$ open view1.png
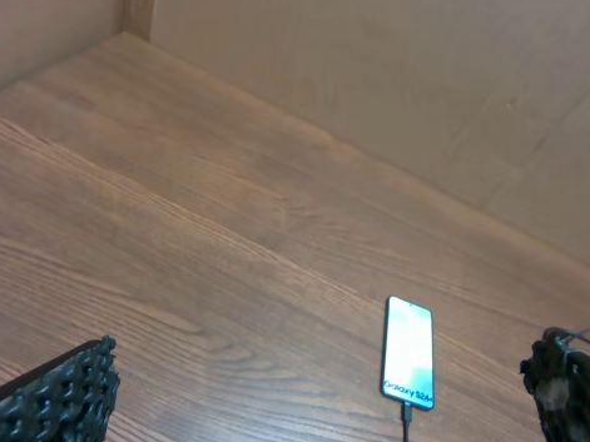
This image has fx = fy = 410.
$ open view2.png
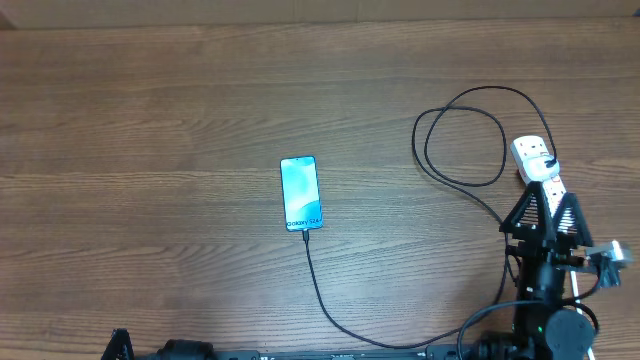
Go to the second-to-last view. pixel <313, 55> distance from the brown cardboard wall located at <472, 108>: 32.3 centimeters.
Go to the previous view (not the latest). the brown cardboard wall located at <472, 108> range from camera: 76.2 centimeters.
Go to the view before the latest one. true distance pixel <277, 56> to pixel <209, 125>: 20.3 centimeters.
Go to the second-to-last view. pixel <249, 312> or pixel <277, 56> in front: Pixel <249, 312>.
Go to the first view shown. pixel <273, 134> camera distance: 80.8 centimeters.
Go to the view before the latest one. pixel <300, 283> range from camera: 59.5 centimeters.
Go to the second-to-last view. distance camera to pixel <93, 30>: 80.5 centimeters.
